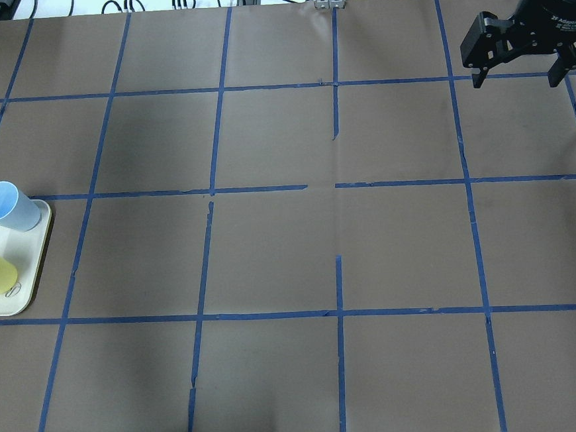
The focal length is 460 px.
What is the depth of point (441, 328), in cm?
76.7
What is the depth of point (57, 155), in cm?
94.8
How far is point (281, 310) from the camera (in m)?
0.794
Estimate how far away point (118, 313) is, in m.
0.803
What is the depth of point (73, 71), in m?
1.039
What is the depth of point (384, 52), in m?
1.006
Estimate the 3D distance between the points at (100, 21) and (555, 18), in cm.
103.9
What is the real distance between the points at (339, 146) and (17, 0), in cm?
100.2
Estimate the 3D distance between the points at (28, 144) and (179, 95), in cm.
32.2
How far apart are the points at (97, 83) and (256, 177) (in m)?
0.443
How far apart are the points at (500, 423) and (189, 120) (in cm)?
78.6
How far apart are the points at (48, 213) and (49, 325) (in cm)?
21.8
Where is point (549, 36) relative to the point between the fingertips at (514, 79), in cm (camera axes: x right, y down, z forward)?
-1.7, -1.1, -12.5
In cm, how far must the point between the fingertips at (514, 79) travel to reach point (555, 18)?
14.6
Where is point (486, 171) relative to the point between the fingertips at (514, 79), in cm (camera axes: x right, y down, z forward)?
7.6, 9.7, 31.5
